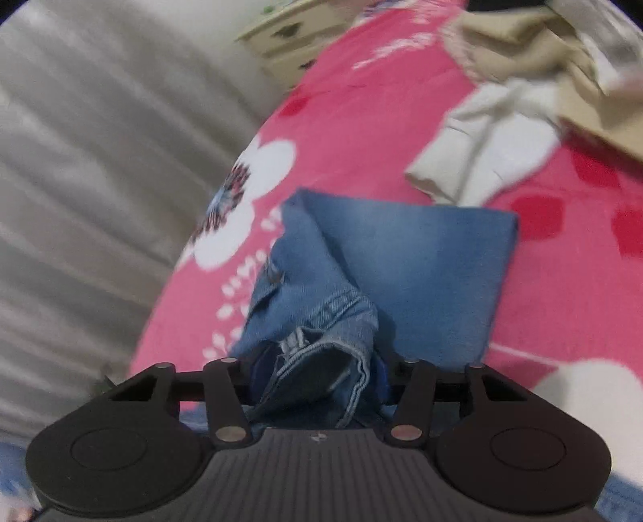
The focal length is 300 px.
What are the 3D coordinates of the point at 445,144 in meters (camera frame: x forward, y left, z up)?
(0.183, -0.088, 0.095)

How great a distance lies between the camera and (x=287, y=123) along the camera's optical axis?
1.104 feet

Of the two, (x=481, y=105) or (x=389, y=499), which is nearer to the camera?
(x=389, y=499)

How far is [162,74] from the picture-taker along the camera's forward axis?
816 mm

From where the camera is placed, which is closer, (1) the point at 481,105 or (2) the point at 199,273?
(1) the point at 481,105

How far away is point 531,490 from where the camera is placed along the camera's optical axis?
1.33 inches

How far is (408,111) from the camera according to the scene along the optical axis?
243 millimetres

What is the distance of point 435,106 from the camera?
229 millimetres

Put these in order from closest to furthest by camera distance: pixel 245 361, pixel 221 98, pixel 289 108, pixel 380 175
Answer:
pixel 245 361
pixel 380 175
pixel 289 108
pixel 221 98

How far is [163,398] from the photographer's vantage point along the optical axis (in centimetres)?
6.4

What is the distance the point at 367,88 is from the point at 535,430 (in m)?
0.35

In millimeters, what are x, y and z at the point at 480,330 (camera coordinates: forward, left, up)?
(140, -84, -28)

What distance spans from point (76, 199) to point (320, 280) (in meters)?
1.10

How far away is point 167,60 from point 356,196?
114.9cm

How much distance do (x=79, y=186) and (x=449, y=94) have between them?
1123 millimetres

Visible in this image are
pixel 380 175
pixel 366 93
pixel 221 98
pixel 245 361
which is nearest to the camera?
pixel 245 361

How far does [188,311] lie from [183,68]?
3.657 ft

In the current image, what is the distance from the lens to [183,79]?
0.88 meters

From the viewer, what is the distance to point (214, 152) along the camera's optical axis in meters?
1.07

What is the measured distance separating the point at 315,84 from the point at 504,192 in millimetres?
307

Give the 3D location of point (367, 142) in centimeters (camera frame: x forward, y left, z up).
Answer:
(25.2, -4.3, 12.5)

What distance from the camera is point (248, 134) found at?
45.30 inches

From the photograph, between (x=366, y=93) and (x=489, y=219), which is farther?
(x=366, y=93)
